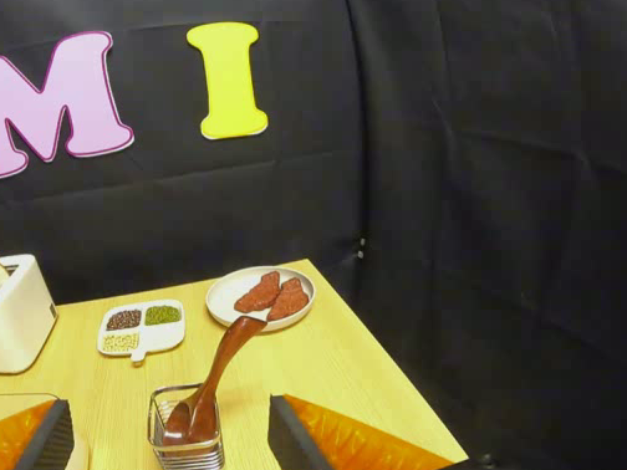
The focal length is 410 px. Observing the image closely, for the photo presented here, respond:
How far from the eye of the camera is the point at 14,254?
2.388 ft

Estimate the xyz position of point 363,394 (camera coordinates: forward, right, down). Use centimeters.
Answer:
(51.0, 8.6, 24.2)

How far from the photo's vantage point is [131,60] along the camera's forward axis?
716 mm

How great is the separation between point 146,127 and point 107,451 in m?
0.723

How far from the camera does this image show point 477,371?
89.7 centimetres

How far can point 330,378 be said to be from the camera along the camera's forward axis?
54.5cm

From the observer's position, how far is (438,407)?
3.310 feet

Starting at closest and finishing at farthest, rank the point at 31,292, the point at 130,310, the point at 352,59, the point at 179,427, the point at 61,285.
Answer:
the point at 179,427 < the point at 31,292 < the point at 130,310 < the point at 61,285 < the point at 352,59

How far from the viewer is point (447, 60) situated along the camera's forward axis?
0.781 metres

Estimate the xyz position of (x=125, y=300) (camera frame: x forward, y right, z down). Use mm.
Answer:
(751, -384, 159)

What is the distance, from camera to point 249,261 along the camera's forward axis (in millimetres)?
1008

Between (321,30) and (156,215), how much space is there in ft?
2.214

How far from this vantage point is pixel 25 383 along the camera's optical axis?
484 mm

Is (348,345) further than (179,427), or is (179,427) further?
(348,345)

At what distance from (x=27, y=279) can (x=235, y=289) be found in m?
0.403

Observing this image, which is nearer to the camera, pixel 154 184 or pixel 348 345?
pixel 348 345

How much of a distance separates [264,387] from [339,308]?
0.769 feet

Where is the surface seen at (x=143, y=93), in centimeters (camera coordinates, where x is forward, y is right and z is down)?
(75.5, -34.7, -35.3)

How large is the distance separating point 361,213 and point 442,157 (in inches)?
12.42

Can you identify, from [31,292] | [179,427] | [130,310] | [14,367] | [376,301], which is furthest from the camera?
[376,301]

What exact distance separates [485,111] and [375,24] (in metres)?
0.379

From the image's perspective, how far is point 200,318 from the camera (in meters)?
0.695

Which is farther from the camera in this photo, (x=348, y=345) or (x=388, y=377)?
(x=348, y=345)
